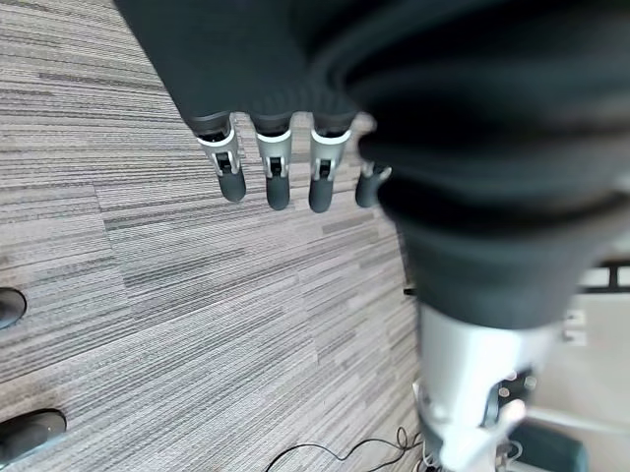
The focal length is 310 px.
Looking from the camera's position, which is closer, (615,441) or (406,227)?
(406,227)

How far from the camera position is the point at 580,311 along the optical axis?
1.604 meters

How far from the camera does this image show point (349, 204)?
108.7 centimetres

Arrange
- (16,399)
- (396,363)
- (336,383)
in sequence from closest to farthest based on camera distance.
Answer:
(16,399), (336,383), (396,363)

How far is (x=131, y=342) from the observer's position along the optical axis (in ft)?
1.941

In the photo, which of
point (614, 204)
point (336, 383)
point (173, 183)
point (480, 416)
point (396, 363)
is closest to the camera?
point (614, 204)

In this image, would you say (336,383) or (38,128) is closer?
(38,128)

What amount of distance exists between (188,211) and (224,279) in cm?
17.8

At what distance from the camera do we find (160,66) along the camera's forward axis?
6.5cm

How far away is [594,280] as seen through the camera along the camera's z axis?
1011 millimetres

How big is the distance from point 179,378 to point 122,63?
2.152 feet

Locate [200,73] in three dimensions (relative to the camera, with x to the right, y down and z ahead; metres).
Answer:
(-0.027, -0.041, 0.067)

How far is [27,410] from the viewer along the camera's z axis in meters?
0.478

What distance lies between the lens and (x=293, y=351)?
86.7 cm

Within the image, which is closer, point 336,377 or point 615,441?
point 336,377

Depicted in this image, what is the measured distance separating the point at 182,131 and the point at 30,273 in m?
0.398

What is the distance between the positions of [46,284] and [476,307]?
659 mm

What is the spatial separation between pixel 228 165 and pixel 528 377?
0.151 metres

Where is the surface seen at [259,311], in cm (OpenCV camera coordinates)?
(-16.2, 14.5, 79.8)

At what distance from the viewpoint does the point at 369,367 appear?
1101mm

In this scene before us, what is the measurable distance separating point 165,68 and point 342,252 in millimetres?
980

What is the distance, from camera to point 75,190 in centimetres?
54.2

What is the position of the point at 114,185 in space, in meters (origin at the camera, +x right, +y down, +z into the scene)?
(-0.398, -0.137, 0.586)
